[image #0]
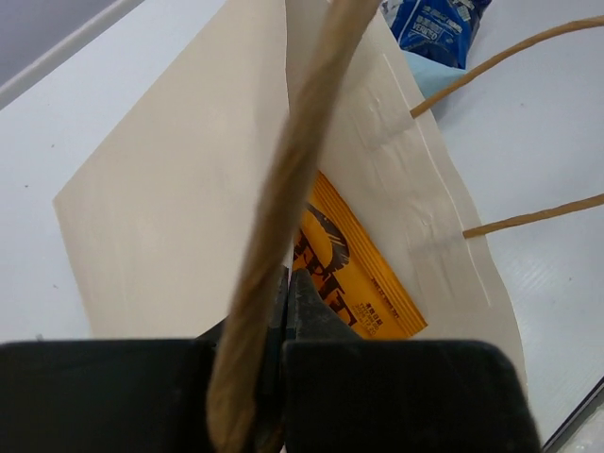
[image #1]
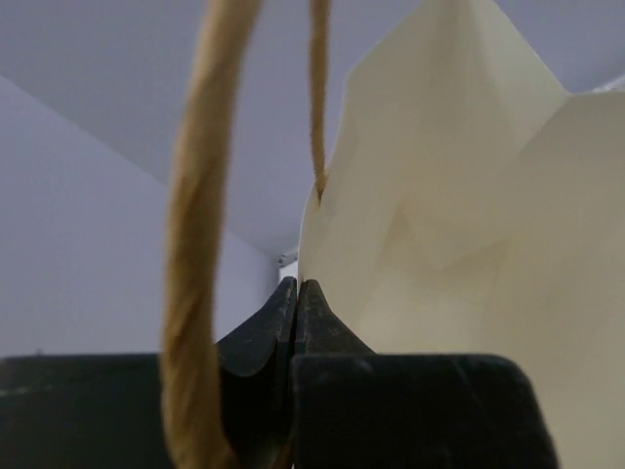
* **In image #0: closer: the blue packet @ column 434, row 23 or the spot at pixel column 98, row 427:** The spot at pixel column 98, row 427.
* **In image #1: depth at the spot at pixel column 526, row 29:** 0.49 m.
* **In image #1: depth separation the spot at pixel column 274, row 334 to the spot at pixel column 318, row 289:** 0.04 m.
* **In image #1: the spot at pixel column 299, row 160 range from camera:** 0.62 m.
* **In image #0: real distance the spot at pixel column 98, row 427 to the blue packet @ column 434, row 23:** 0.45 m.
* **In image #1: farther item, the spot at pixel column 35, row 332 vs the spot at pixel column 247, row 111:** The spot at pixel column 247, row 111.
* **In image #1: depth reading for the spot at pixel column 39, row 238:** 0.43 m.
